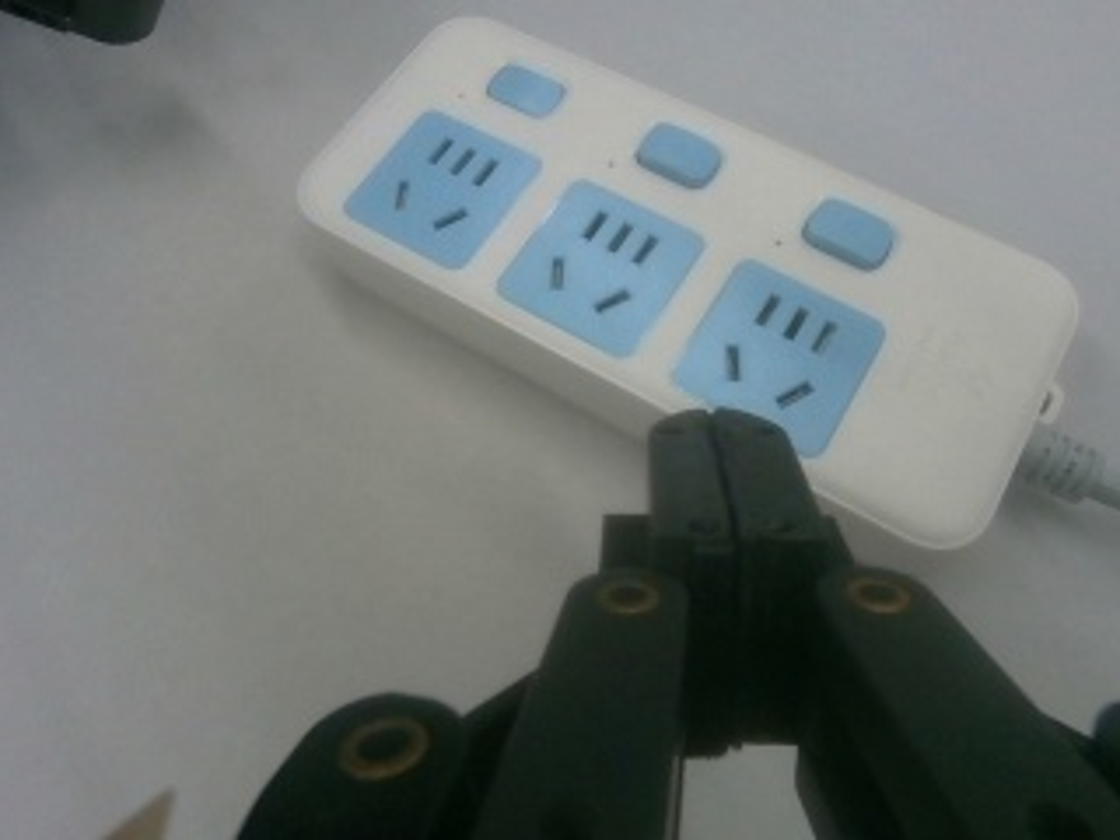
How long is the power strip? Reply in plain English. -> The length of the power strip is about 16.4 centimeters.
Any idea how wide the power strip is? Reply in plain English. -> The breadth of the power strip is about 7.4 centimeters.
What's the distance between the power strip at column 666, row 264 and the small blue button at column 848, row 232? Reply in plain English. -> The direct distance between the power strip at column 666, row 264 and the small blue button at column 848, row 232 works out to 3.9 centimeters.
